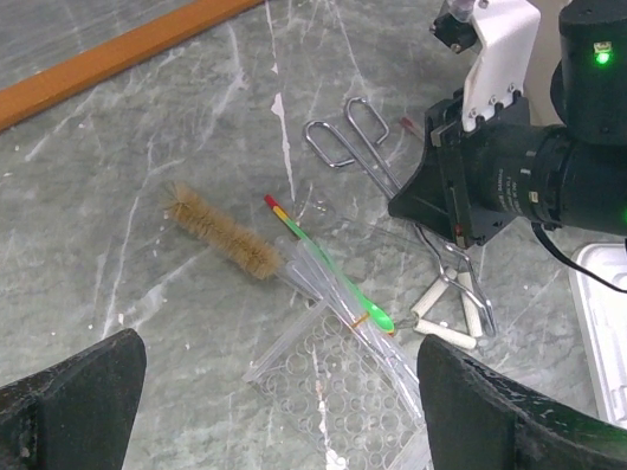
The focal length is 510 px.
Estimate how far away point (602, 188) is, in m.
0.265
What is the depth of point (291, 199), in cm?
41.0
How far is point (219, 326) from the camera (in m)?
0.368
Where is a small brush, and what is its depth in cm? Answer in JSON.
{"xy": [195, 214], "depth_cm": 38.2}
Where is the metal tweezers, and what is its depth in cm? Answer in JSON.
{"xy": [390, 187], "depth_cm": 44.2}
